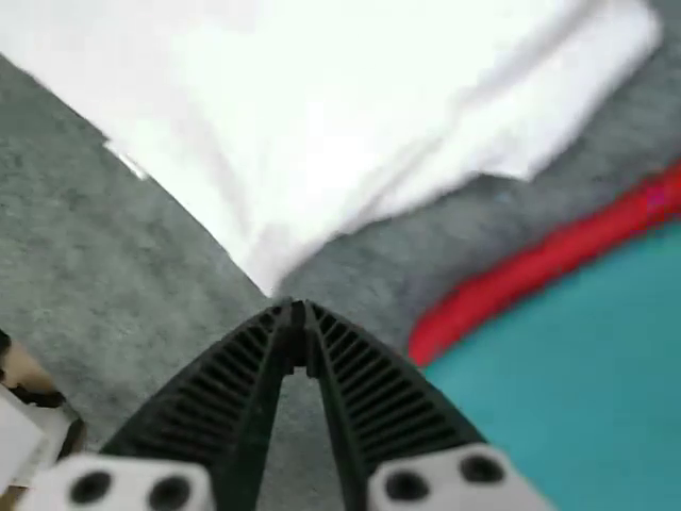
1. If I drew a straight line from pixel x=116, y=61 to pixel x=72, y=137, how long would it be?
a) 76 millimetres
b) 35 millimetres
b
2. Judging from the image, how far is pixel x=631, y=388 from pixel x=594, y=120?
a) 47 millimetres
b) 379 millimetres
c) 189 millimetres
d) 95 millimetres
d
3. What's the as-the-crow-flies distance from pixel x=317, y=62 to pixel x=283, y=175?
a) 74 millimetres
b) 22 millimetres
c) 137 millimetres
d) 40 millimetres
d
